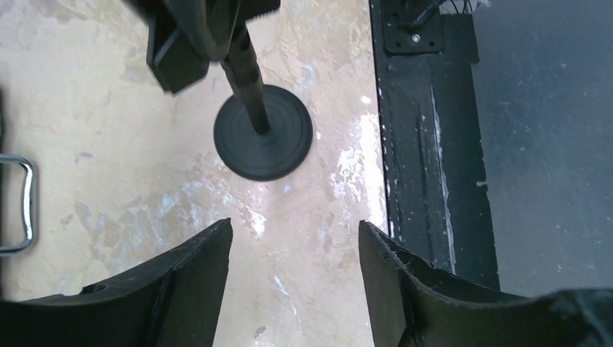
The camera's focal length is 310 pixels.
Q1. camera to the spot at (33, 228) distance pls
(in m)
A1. It's roughly 0.324 meters from the lens.

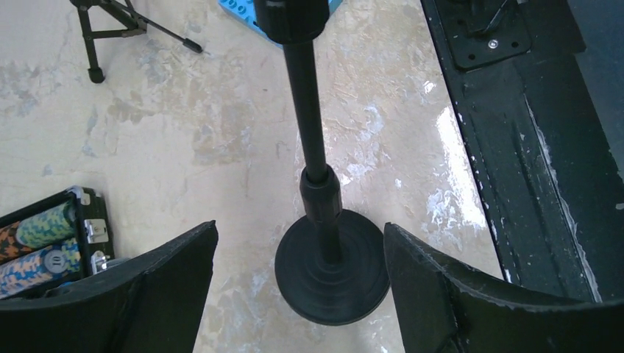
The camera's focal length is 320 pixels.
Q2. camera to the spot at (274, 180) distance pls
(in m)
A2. It's roughly 0.354 meters from the lens.

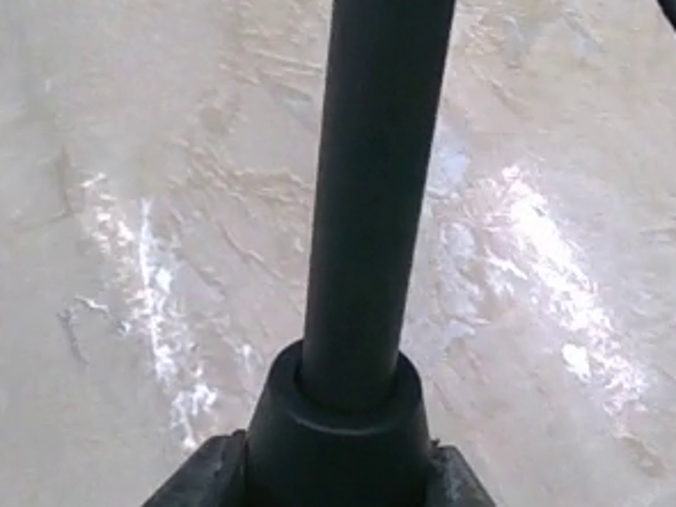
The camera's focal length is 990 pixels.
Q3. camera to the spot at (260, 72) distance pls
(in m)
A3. It's roughly 0.285 meters from the lens.

